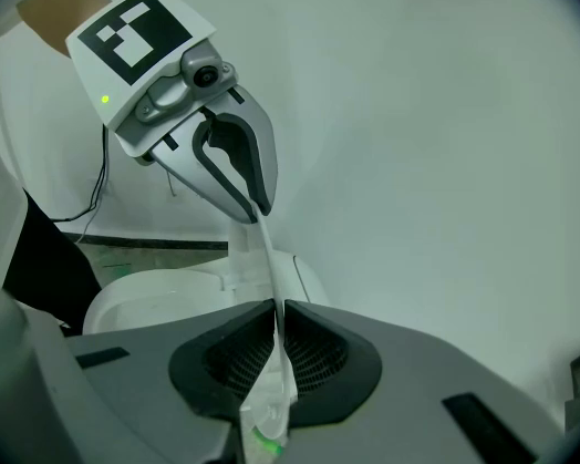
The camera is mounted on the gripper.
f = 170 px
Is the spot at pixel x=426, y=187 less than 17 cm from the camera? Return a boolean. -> False
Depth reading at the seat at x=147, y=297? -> 35.0 cm
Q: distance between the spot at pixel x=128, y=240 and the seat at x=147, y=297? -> 57.5 cm
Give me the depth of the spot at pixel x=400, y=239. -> 43.2 cm
